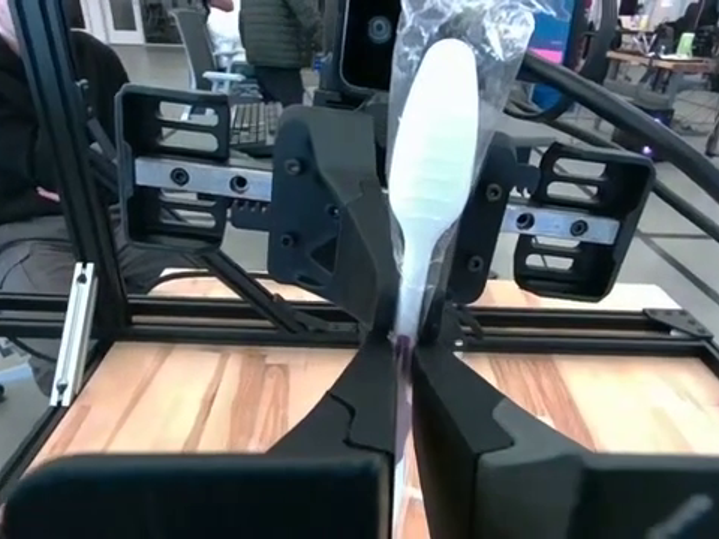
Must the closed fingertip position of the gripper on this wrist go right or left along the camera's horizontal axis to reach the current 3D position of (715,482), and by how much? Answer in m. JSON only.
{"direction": "right", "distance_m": 0.016}

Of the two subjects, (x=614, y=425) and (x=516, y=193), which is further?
(x=614, y=425)

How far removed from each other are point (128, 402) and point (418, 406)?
49.4 cm

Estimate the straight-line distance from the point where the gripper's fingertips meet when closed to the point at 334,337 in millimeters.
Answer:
485

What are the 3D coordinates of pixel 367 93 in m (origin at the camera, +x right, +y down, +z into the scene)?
(0.003, -0.063, 0.174)

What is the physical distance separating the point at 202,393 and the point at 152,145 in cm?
40.2

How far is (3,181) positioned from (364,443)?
1.45 meters

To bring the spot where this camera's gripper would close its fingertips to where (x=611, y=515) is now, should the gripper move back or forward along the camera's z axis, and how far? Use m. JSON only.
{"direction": "back", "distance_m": 0.073}

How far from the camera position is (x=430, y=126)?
0.10 meters

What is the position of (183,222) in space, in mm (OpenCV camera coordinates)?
(-65, -17, 180)

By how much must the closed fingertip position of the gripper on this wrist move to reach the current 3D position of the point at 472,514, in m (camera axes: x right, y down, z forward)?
(0.005, 0.012, -0.048)

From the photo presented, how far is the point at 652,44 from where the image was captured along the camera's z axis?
501.7 cm

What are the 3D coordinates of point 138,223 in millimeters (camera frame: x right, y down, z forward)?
(-78, -16, 172)

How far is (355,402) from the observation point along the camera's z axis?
7.2 centimetres

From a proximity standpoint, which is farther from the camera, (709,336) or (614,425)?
(709,336)

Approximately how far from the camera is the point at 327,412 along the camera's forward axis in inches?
2.74

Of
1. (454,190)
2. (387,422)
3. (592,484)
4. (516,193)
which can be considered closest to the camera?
(592,484)

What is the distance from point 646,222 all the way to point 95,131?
3.67 metres

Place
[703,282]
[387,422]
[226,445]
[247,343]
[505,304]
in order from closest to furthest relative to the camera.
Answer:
[387,422] → [226,445] → [247,343] → [505,304] → [703,282]

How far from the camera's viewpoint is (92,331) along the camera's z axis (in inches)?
21.97

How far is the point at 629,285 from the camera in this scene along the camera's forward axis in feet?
2.50

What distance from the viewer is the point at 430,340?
100mm

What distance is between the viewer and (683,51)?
15.778ft

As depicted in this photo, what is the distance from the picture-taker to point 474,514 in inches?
2.42

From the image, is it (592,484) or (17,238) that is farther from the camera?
(17,238)

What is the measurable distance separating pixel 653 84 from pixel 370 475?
252.46 inches

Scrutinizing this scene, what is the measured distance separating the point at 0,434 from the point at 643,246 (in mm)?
3318
